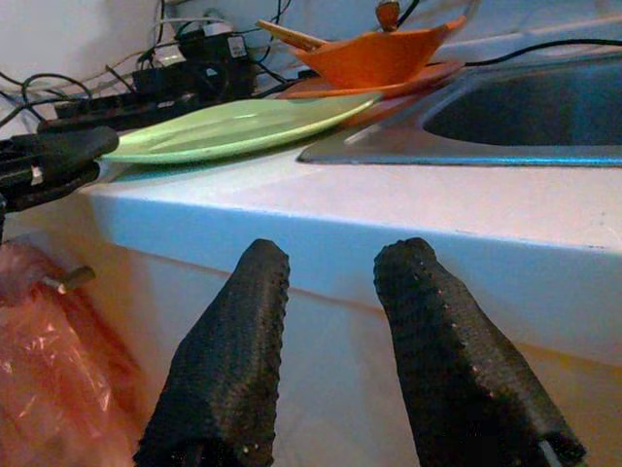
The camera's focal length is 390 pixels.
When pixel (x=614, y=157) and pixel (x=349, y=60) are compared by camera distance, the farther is pixel (x=349, y=60).
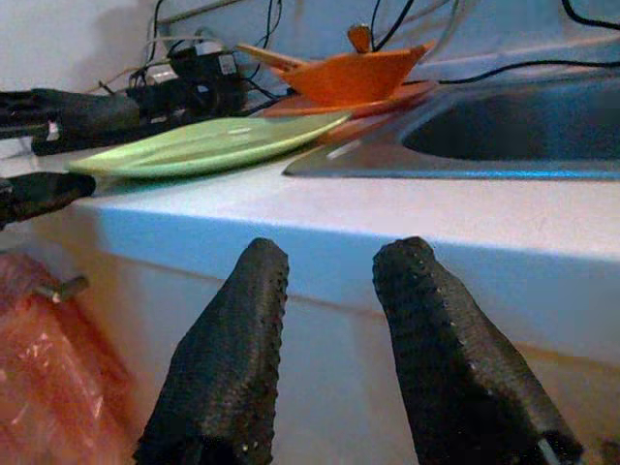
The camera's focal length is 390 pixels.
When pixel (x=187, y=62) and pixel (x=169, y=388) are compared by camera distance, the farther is pixel (x=187, y=62).
